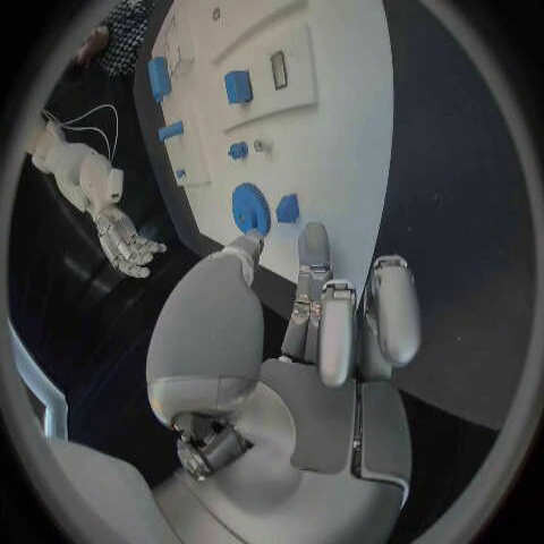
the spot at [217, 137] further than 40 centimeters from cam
No
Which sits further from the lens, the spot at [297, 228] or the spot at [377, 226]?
The spot at [297, 228]
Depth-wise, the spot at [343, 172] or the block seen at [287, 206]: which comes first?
The spot at [343, 172]
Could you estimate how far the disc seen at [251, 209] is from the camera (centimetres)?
About 17.2 centimeters
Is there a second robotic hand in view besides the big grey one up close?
Yes, a white one on the left.
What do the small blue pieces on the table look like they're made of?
They seem to be made of plastic.
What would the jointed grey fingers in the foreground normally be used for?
They are normally used for gripping and handling objects.
